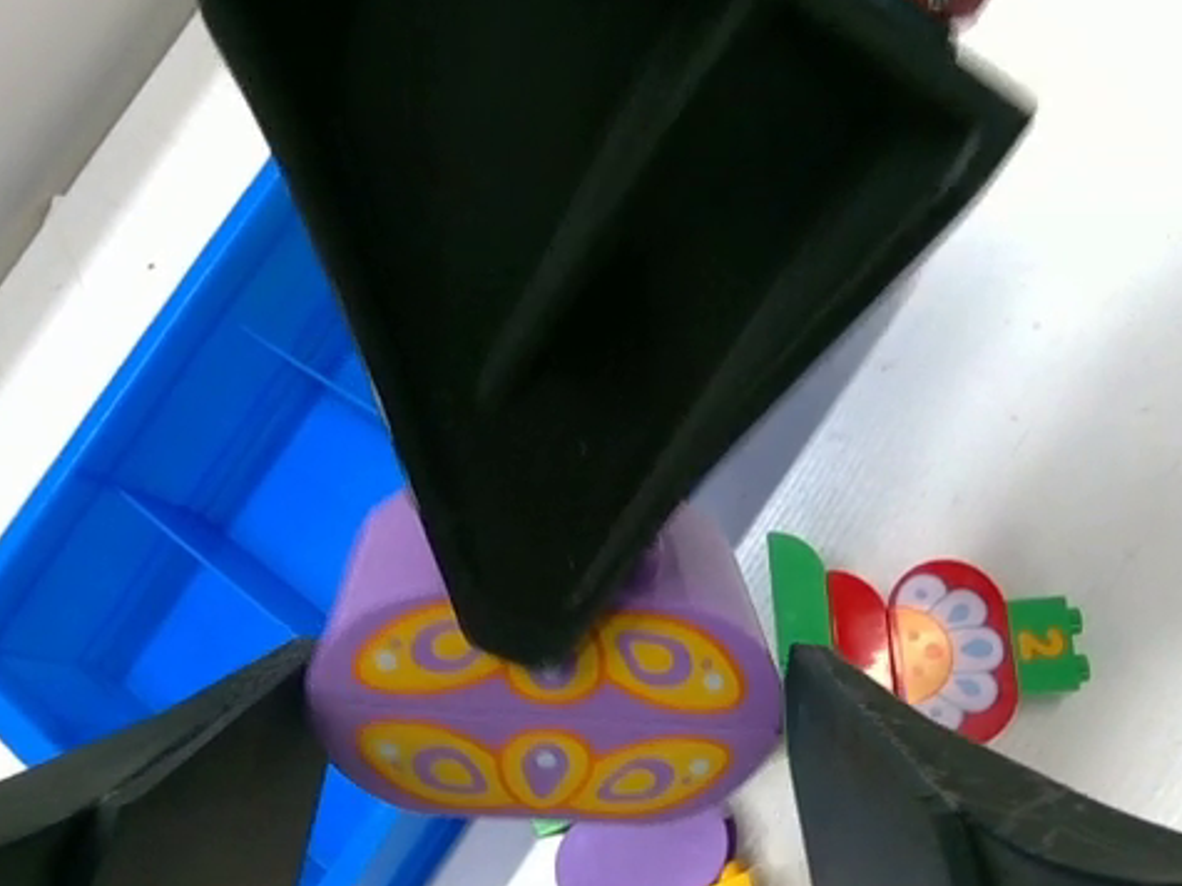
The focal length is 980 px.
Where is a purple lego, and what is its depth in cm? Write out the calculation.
Position in the image: (655, 720)
Edge pixels: (320, 650), (775, 670)
Size in pixels = sqrt((775 - 320)^2 + (670 - 650)^2) = 455 px
Real size: about 5.8 cm
Distance from the camera = focal length * real size / size in pixels = 980 * 5.8 / 455 = 12.5 cm
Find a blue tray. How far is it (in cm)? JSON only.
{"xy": [192, 533], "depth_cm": 40.2}
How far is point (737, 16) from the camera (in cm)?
7.8
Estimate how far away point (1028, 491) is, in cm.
36.2
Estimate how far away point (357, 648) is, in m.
0.123
